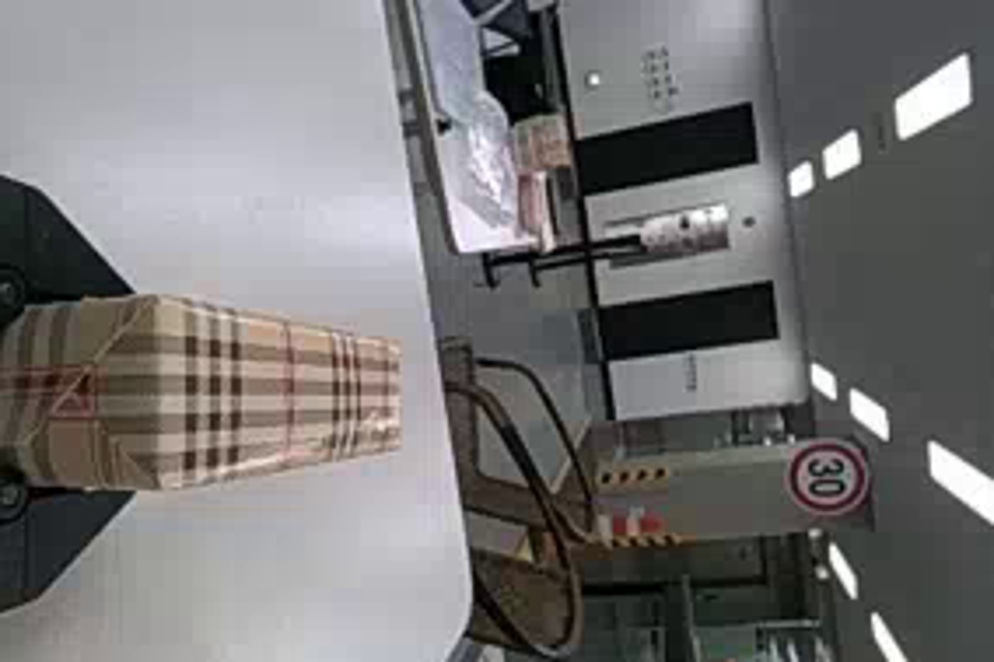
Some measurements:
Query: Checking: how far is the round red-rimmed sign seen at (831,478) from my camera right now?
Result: 4460mm
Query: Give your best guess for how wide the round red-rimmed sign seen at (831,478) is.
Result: 446mm
